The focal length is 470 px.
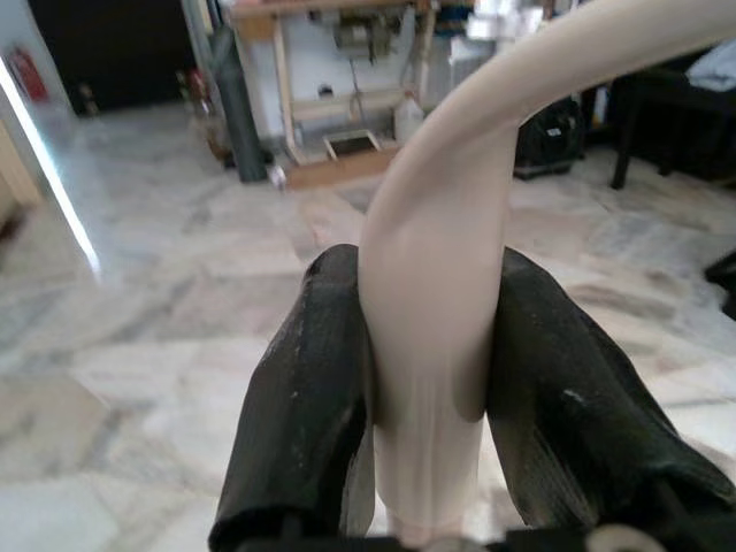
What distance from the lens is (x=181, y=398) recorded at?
105.3 cm

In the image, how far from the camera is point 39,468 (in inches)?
36.39

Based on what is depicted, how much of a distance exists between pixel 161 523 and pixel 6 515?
11.68 inches

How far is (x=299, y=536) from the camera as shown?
0.06 meters

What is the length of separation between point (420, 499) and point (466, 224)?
0.06 metres

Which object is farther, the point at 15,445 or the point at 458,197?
the point at 15,445

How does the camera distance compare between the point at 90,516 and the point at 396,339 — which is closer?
the point at 396,339

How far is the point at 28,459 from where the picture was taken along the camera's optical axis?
0.94 meters

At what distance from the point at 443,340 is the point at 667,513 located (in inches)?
1.48

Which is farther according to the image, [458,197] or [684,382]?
[684,382]

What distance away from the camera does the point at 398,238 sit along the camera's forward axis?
0.206 ft

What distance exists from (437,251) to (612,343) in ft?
0.09

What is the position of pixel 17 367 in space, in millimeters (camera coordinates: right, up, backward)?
(-898, -249, -1167)

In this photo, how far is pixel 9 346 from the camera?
123.6 cm

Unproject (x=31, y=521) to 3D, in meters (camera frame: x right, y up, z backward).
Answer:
(-0.621, -0.462, -0.844)

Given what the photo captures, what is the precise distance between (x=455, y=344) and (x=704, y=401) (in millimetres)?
1168

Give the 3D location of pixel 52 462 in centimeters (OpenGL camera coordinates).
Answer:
(-64.7, -39.3, -93.2)

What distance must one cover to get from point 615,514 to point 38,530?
1.09 meters

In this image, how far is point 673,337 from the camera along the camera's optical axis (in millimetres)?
1140

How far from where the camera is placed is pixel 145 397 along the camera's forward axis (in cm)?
106.2

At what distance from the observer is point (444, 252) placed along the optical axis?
2.42 inches
